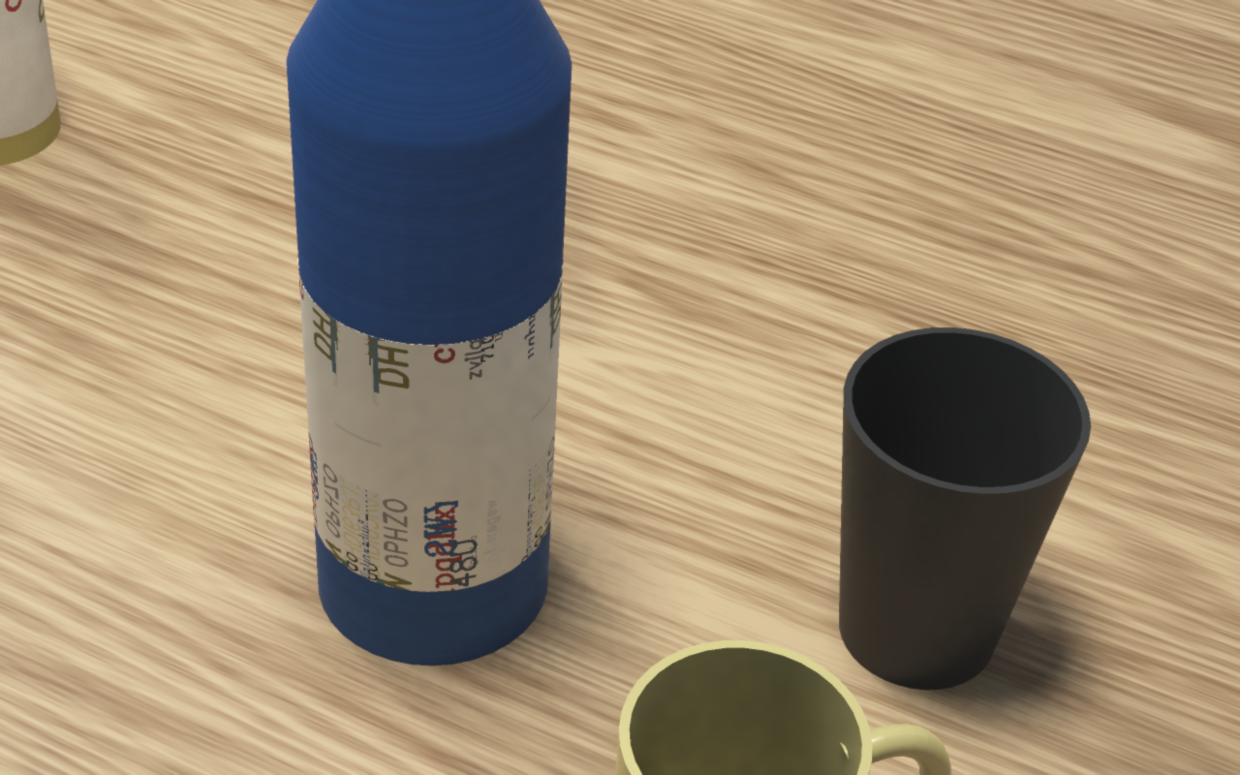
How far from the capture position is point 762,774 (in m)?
0.669

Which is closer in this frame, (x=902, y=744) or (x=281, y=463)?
(x=902, y=744)

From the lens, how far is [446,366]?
665 millimetres

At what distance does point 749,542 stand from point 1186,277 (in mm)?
280

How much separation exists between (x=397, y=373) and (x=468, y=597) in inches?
4.31

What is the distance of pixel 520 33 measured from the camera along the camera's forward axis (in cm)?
61.5

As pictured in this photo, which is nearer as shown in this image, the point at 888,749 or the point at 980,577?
the point at 888,749

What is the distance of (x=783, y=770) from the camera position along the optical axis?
663mm

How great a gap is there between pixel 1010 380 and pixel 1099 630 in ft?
0.378

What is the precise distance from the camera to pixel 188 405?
2.819 feet

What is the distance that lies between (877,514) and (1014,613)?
11.6 cm

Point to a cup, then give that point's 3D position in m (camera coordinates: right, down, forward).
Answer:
(933, 535), at (0.106, 0.050, 0.700)

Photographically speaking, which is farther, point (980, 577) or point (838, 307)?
point (838, 307)

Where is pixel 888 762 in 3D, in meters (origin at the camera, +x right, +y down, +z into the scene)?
(0.096, 0.134, 0.739)

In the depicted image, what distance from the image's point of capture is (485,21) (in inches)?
23.81

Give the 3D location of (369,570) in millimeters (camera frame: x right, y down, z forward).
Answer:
(-89, 65, 734)

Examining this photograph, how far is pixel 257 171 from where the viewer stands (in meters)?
0.984

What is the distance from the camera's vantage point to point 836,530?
0.825 metres
